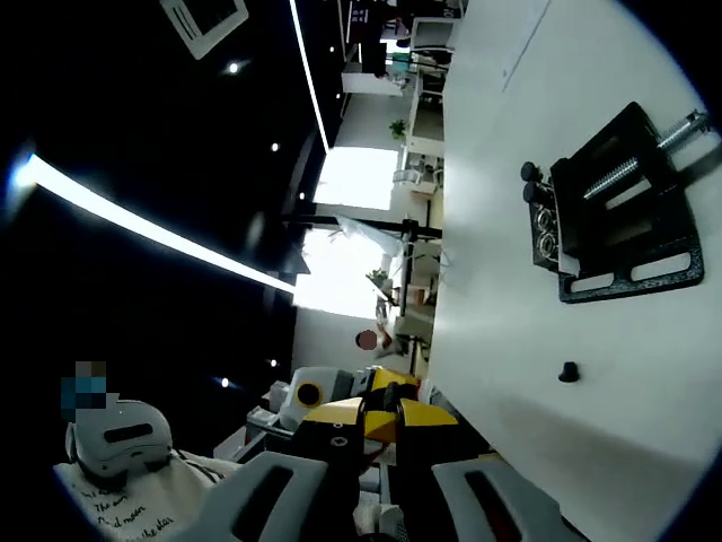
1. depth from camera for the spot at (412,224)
89 cm
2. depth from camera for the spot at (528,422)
18 cm
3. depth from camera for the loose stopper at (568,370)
14 cm
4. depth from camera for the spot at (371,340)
370 cm
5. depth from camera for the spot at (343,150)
423 cm
